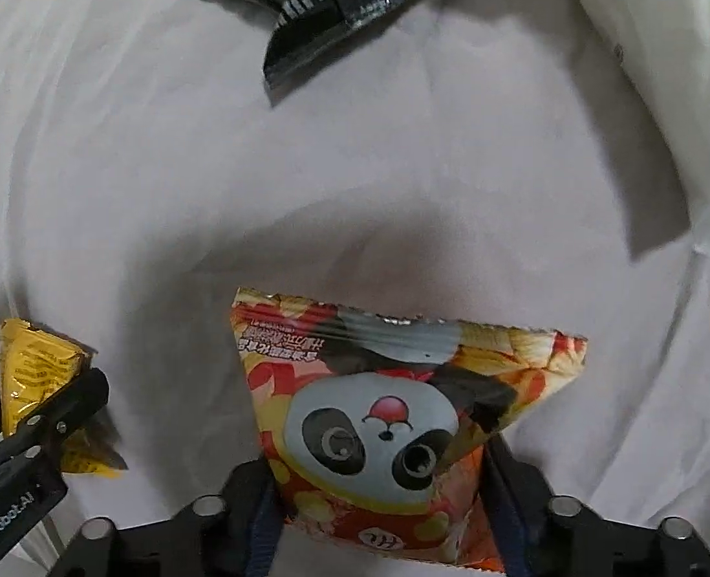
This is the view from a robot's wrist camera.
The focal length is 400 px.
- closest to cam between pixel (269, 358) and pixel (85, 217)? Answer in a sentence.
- Between pixel (269, 358) and pixel (85, 217), the one closer to the camera is pixel (269, 358).
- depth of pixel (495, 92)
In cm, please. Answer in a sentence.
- The range from the camera to pixel (495, 92) is 8.0 centimetres.
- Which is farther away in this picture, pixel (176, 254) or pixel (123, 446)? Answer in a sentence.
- Between pixel (176, 254) and pixel (123, 446), the one lying at greater depth is pixel (123, 446).
